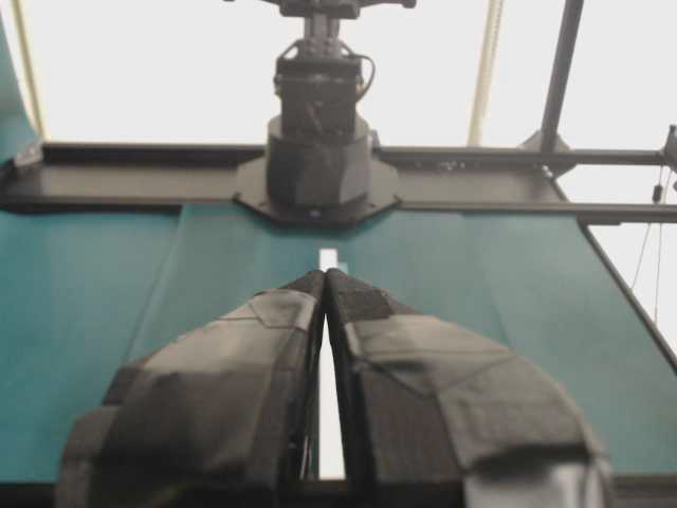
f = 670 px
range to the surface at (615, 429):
455mm
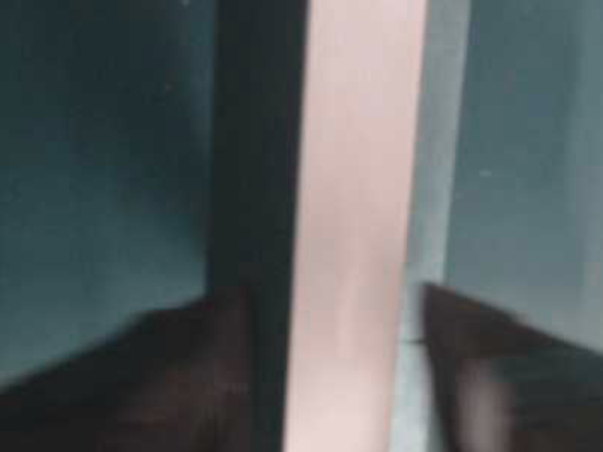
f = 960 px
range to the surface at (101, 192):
182mm
